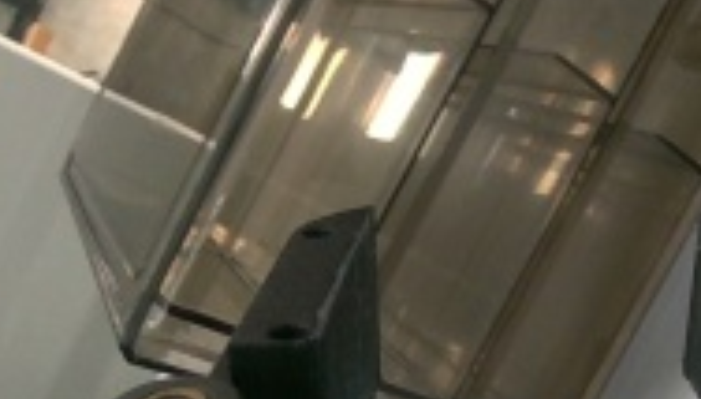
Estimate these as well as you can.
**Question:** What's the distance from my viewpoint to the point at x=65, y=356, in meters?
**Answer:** Around 1.385 m.

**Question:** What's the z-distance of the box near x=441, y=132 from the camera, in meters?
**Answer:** Around 0.152 m.

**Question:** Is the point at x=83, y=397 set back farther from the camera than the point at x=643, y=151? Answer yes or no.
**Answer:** Yes.

